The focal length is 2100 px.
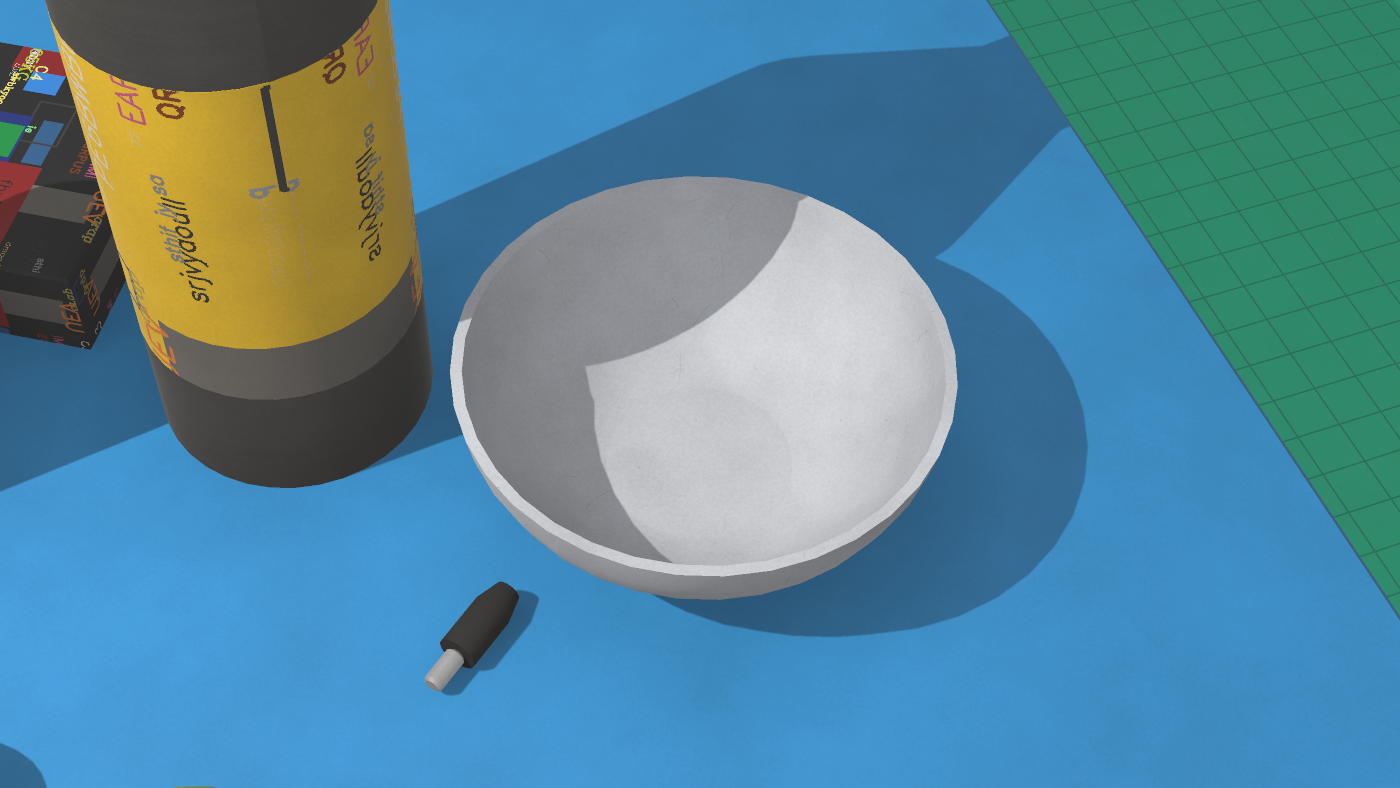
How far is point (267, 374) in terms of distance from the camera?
532mm

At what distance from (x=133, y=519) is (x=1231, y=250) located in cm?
139.2

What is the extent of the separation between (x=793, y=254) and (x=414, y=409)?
11.4 cm

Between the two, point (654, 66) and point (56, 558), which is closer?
point (56, 558)

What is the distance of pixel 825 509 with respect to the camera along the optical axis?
1.850 ft

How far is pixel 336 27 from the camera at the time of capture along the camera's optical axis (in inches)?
18.04

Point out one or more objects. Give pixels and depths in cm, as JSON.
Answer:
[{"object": "bowl", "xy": [703, 385], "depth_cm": 59.2}]

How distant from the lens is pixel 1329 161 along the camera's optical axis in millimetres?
1873

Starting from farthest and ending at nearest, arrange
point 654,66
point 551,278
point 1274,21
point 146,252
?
point 1274,21, point 654,66, point 551,278, point 146,252

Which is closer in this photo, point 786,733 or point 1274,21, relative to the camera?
point 786,733

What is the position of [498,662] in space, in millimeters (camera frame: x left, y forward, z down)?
(52, 541, 69)

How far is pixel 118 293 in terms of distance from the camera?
61.1 cm

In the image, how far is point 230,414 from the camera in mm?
547

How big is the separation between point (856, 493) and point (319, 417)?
14.4 cm

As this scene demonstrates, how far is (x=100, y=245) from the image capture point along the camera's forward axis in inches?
23.27

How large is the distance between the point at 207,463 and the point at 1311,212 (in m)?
1.439

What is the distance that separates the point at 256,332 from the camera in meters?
0.518

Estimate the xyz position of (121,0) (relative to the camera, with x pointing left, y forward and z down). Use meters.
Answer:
(0.120, 0.434, -0.082)
